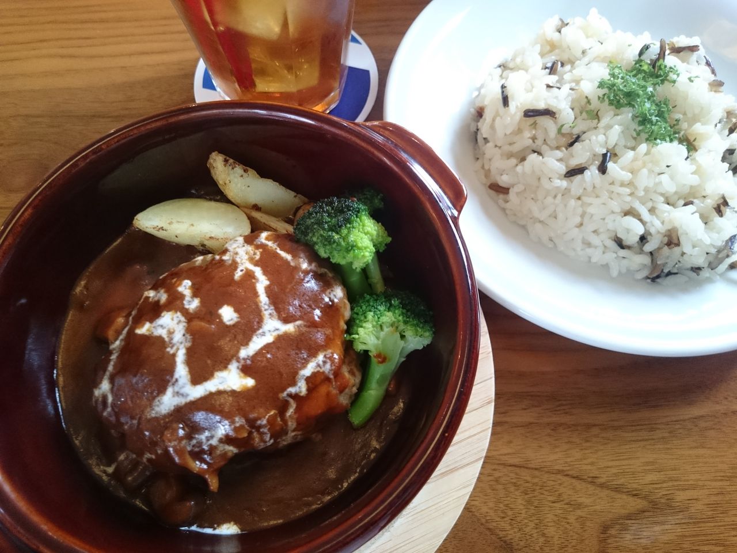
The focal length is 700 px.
Physically, the blue and white coaster at column 350, row 91 is about four inches in length.
The span of the hamburger steak patty at column 228, row 358 from edge to edge is three inches.
In terms of distance to the camera, between the broccoli floret at column 384, row 342 and the blue and white coaster at column 350, row 91 the larger belongs to the blue and white coaster.
Comparing the hamburger steak patty at column 228, row 358 and the roasted potato wedge at column 194, row 223, the smaller distance from the camera belongs to the hamburger steak patty.
Measured along its longest side, the roasted potato wedge at column 194, row 223 is about two inches.
In the real world, the longest dimension of the broccoli floret at column 384, row 342 is about two inches.
